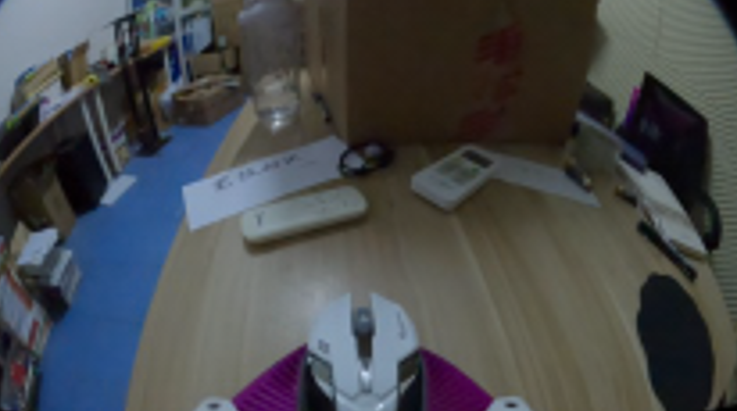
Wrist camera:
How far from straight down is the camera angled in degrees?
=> 52
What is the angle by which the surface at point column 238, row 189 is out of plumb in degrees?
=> 89
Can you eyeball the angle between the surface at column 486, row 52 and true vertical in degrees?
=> 1
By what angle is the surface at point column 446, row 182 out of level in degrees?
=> 2
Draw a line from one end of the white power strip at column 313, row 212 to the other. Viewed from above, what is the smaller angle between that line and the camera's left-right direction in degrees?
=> 24
